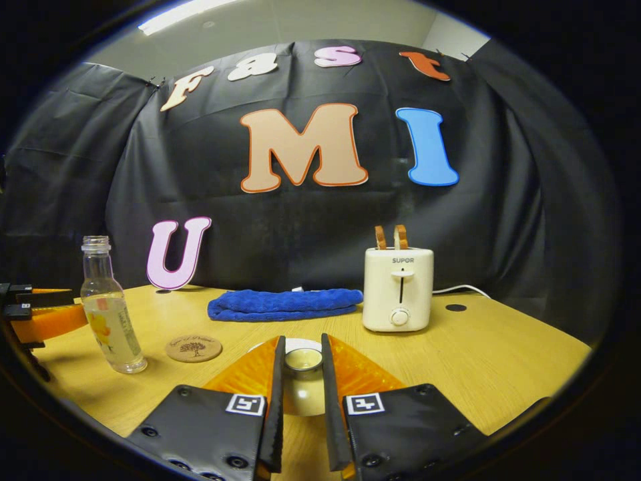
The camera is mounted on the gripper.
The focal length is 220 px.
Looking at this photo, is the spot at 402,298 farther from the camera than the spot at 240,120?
No.
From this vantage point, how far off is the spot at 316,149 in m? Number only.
0.613
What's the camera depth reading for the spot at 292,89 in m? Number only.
0.625
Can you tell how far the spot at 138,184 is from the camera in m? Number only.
0.728
